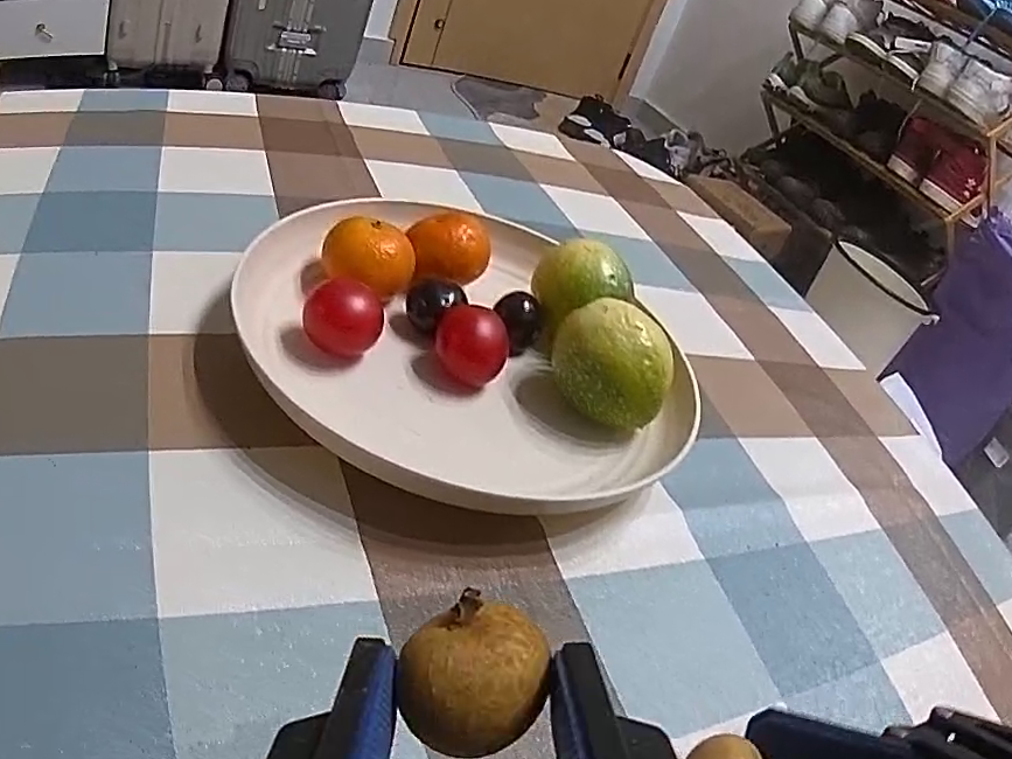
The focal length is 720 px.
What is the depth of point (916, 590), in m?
0.327
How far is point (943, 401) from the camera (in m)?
1.332
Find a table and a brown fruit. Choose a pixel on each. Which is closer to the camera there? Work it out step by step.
Table: pixel (27, 505), depth: about 21.0 cm
Brown fruit: pixel (473, 674), depth: about 11.6 cm
Compare the depths: 11.6 < 21.0
Closer to the camera: brown fruit
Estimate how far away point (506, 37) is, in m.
2.634
